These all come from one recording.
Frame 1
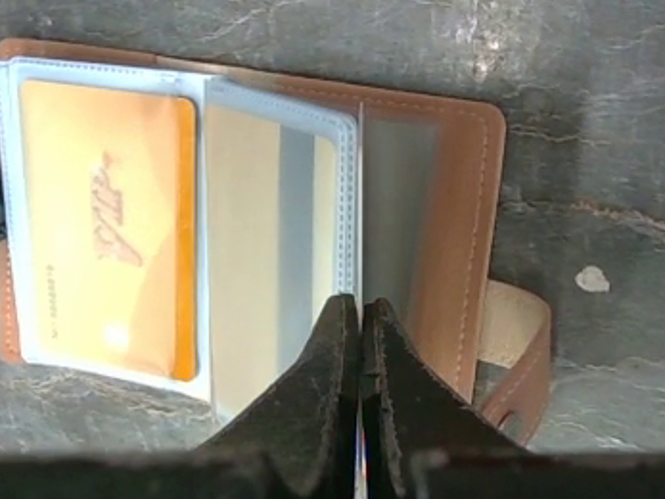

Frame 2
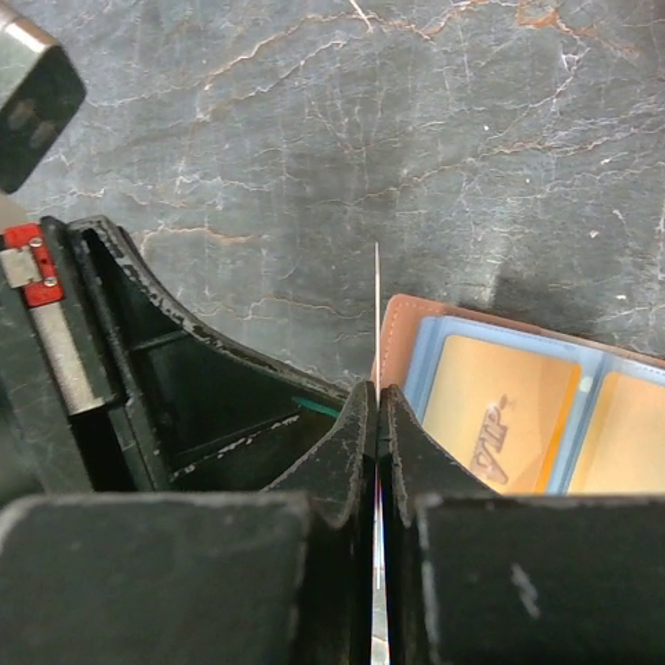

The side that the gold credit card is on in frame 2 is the right.
